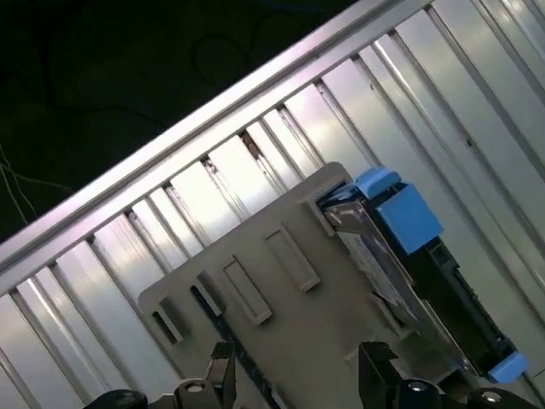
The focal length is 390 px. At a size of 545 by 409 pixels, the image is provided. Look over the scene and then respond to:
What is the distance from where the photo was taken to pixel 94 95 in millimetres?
1157

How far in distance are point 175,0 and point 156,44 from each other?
14.5 cm

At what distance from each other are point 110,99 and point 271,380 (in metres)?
1.07

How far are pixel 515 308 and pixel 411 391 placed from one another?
28.6 cm

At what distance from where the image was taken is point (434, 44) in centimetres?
34.0

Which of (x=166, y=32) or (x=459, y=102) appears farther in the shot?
(x=166, y=32)

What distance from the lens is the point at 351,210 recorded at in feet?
0.66

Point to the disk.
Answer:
[379,263]

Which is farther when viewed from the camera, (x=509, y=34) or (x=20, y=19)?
(x=20, y=19)

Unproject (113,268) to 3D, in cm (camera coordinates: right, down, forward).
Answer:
(-13.7, 5.5, 33.0)

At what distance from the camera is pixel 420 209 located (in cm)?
17.4

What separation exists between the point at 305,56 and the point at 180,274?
21.7 centimetres

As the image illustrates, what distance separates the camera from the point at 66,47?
115.8 centimetres

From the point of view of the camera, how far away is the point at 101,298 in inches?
12.91

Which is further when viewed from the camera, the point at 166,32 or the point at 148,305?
the point at 166,32

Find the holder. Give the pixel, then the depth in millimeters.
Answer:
(257, 284), 320 millimeters

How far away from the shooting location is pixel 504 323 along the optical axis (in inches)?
12.99

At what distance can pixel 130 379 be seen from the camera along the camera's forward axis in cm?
32.5

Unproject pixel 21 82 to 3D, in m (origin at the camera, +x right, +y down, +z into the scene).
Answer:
(-0.756, -0.369, 1.157)
